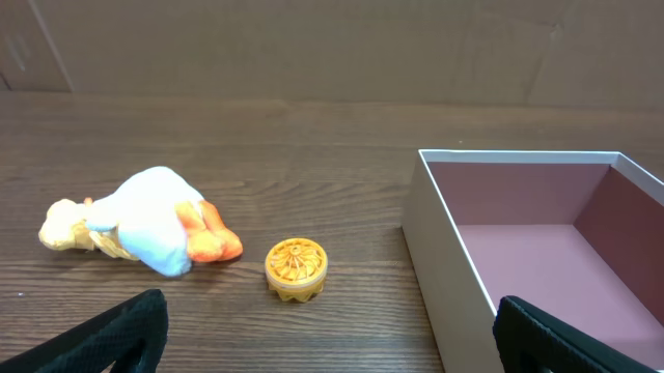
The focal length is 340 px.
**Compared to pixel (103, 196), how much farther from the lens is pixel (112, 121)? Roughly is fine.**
138 mm

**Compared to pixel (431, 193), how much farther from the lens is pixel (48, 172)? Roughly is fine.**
140 mm

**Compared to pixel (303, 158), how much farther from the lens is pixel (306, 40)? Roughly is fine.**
94 mm

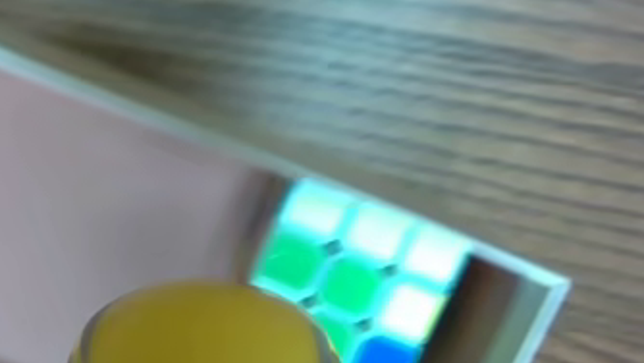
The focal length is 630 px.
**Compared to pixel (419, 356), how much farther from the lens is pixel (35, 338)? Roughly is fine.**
38 mm

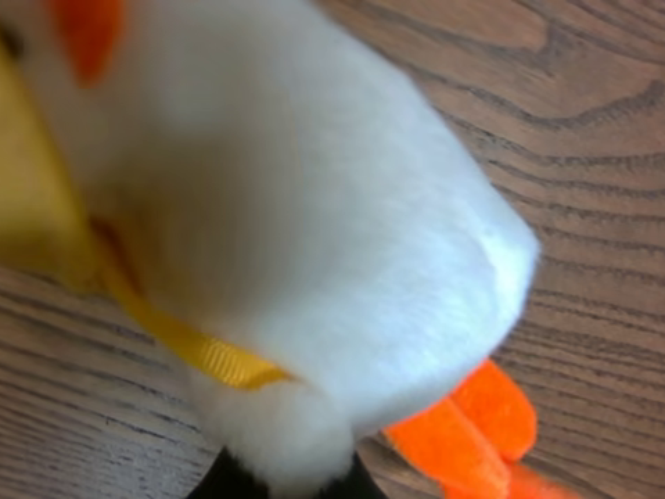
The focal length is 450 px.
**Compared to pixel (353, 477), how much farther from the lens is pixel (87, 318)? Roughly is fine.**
64 mm

